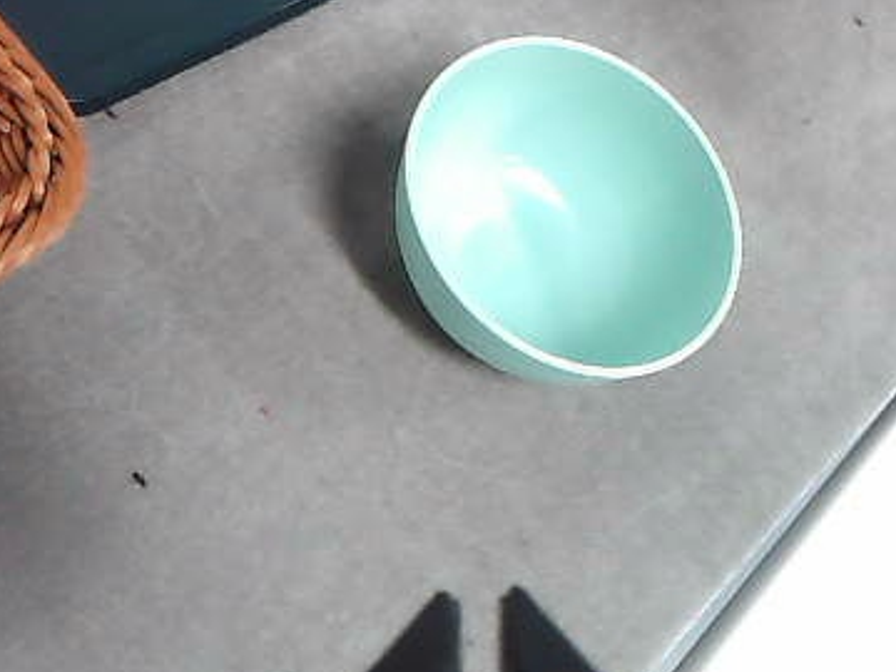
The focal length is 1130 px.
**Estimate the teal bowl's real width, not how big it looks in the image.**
Maybe 0.118m.

